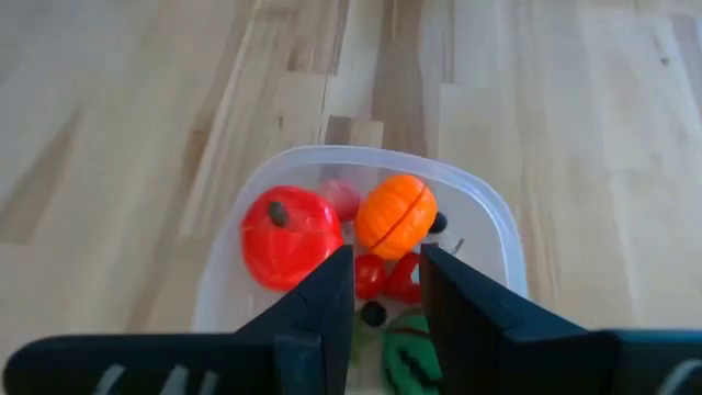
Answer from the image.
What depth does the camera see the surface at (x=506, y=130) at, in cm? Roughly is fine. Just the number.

29

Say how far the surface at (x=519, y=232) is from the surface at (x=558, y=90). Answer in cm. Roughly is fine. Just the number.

14

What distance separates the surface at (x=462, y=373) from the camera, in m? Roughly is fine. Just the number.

0.07

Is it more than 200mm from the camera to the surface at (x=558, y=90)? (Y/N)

Y

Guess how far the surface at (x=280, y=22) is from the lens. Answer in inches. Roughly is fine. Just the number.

13

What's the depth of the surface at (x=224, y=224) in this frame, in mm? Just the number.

244

